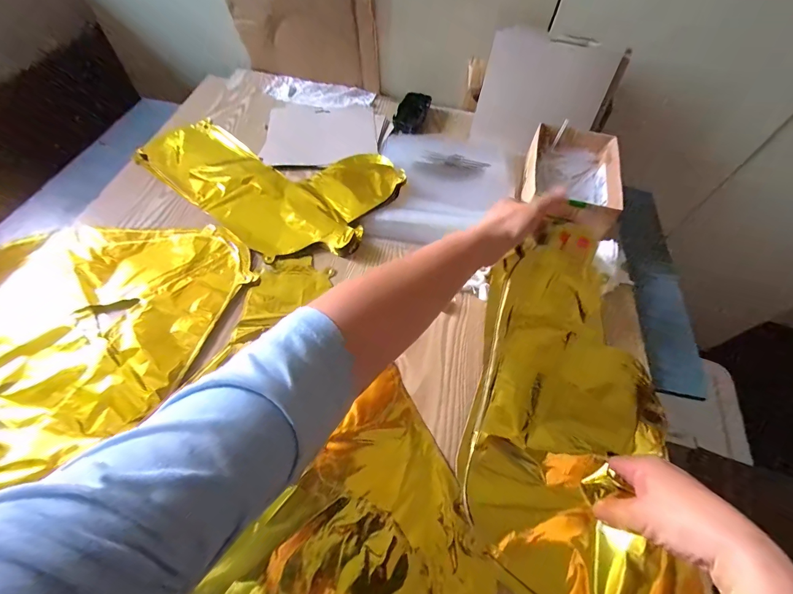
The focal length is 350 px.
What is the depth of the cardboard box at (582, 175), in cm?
56.2
